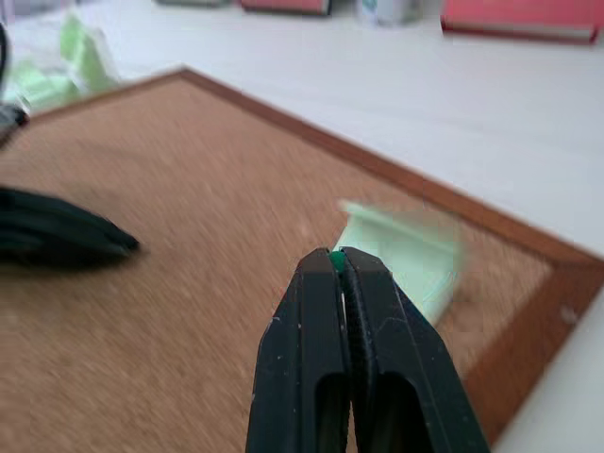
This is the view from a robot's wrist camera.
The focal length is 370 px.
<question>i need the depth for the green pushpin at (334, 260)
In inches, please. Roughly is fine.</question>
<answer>It's about 3 inches away.</answer>
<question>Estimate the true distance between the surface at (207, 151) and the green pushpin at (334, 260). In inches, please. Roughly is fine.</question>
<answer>Just about 8 inches.</answer>
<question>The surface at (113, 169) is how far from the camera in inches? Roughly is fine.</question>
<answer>Estimated at 10 inches.</answer>
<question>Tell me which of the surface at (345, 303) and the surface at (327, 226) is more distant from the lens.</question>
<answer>The surface at (327, 226) is farther.</answer>
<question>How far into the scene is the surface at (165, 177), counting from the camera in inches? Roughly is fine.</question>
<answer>Roughly 9 inches.</answer>
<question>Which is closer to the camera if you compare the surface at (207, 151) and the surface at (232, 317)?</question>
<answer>Closer: the surface at (232, 317)</answer>
